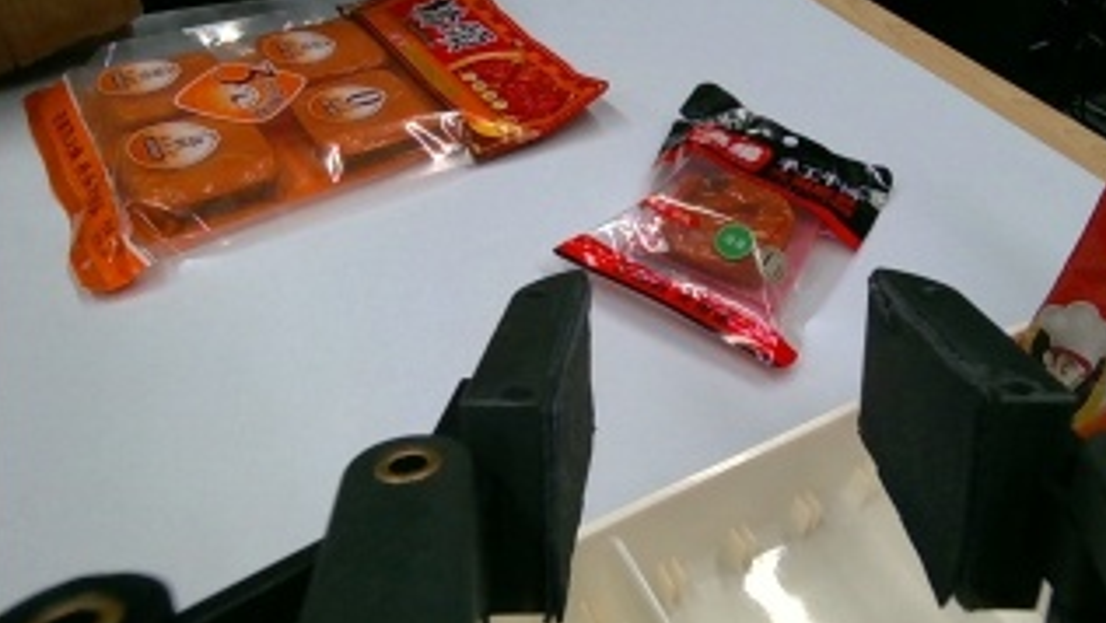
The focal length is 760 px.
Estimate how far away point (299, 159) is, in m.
0.359
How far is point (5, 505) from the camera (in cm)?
24.3
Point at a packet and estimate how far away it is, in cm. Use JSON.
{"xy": [225, 120], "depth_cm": 36.2}
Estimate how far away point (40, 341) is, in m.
0.289
